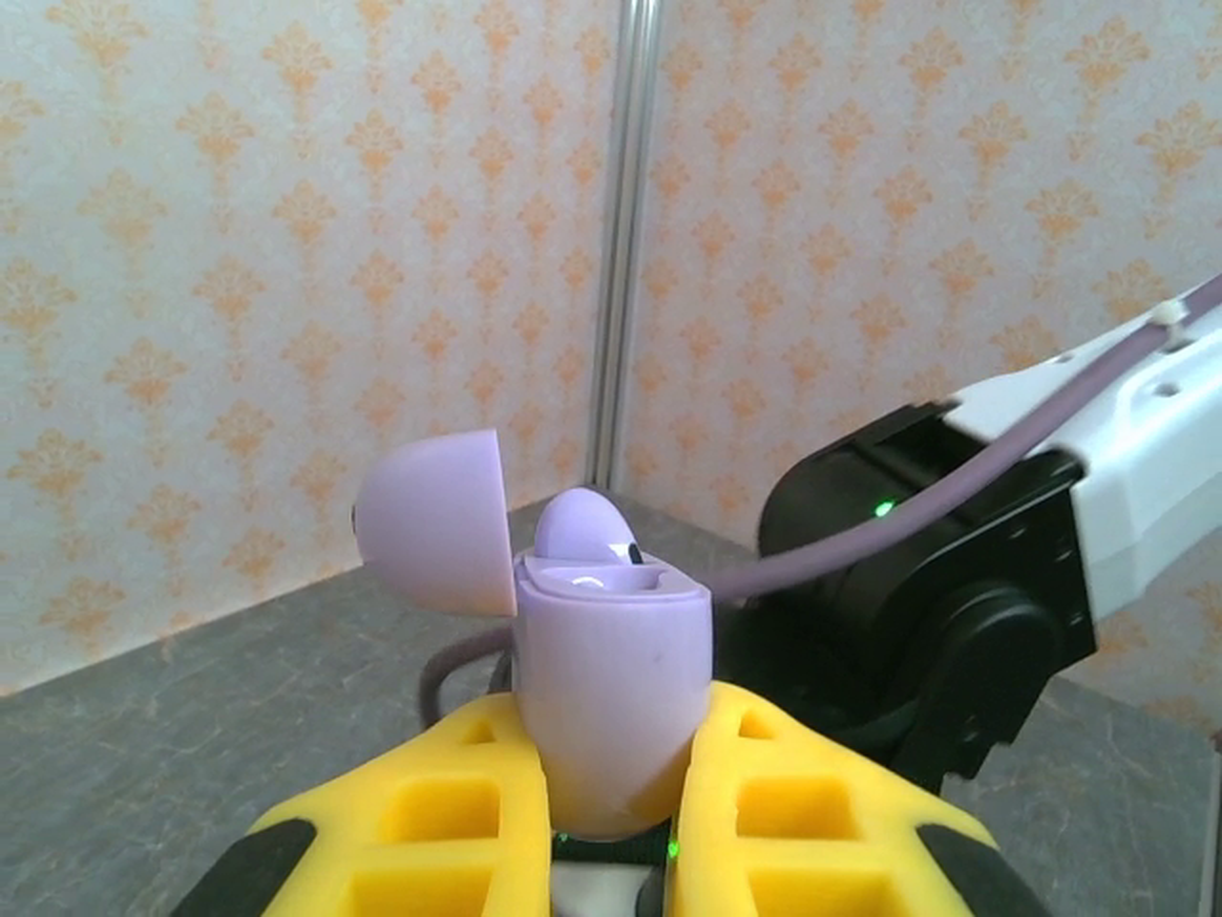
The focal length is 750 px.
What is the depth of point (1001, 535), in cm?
17.6
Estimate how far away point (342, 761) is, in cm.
52.2
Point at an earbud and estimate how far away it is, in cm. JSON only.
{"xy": [583, 526], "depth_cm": 9.8}
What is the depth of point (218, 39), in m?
0.57
